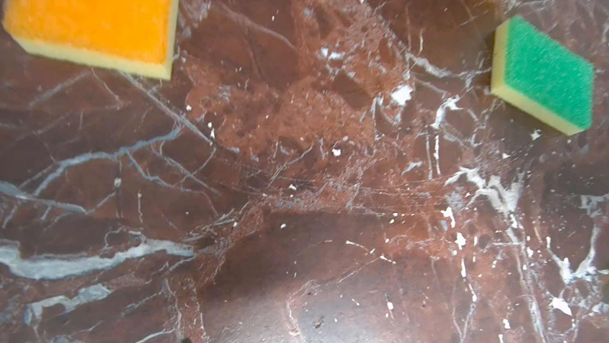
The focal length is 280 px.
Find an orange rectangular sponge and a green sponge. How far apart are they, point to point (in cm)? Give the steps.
Orange rectangular sponge: at (91, 13), depth ≈ 14.6 cm
Green sponge: at (541, 77), depth ≈ 25.9 cm
Gap across the image ≈ 32.9 cm
Depth gap = 25.9 - 14.6 = 11.3 cm
Distance = sqrt(gap across the image^2 + depth gap^2) = sqrt(32.9^2 + 11.3^2) = 34.8 cm
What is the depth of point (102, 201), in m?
0.15
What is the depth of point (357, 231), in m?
0.20
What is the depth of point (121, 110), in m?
0.16
